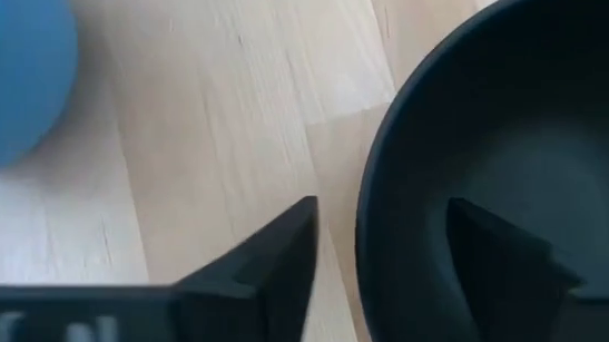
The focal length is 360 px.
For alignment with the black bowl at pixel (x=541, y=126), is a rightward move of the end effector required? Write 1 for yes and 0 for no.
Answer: 1
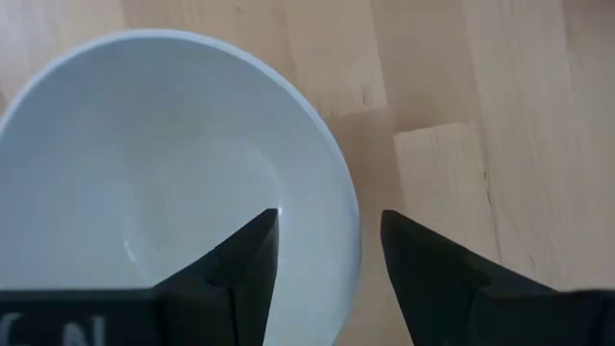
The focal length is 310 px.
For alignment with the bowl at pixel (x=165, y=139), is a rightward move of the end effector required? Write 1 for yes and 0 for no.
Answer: 0
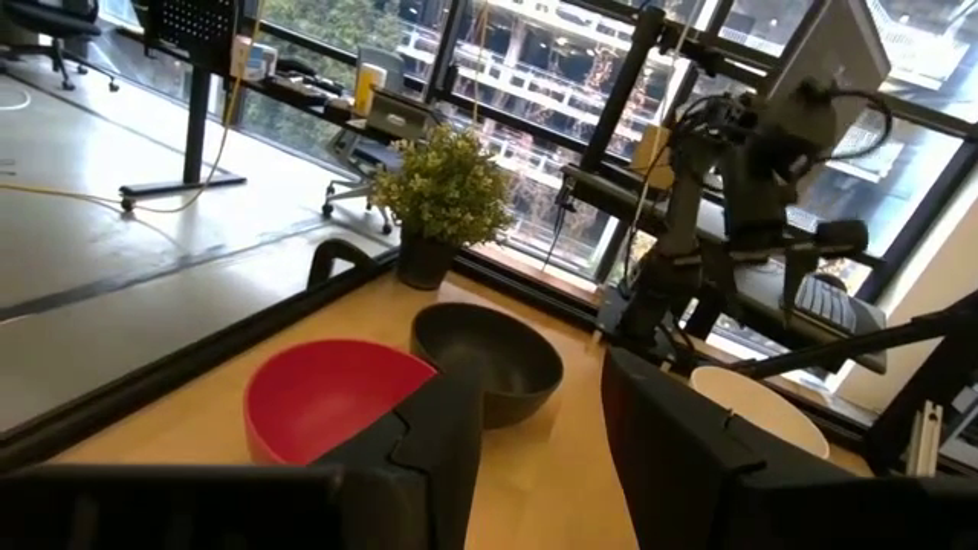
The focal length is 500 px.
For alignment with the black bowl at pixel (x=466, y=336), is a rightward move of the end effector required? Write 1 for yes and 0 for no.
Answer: 0
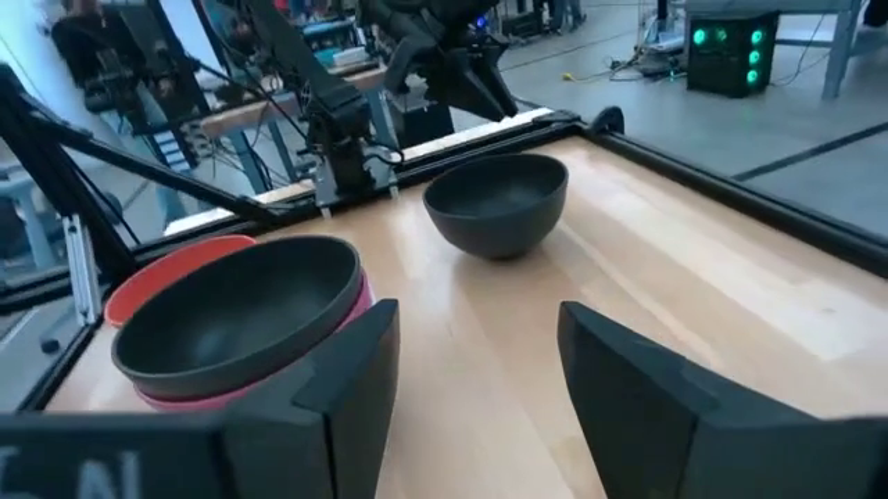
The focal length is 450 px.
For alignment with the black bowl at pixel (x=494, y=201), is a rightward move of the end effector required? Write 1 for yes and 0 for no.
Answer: 1
